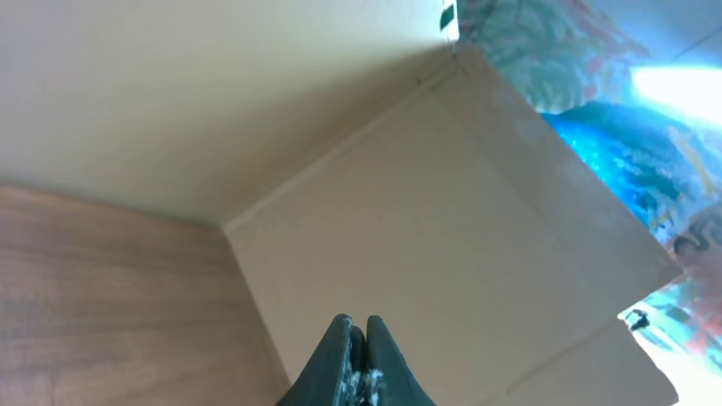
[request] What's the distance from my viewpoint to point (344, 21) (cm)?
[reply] It's 63.4 cm away.
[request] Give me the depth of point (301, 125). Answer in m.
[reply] Around 0.813 m.
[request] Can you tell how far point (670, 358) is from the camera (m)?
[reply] Estimated at 1.931 m.
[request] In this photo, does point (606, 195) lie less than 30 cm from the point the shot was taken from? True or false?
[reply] false
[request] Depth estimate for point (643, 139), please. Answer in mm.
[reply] Looks like 2203 mm.
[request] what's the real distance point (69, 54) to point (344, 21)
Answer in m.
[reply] They're about 0.403 m apart.
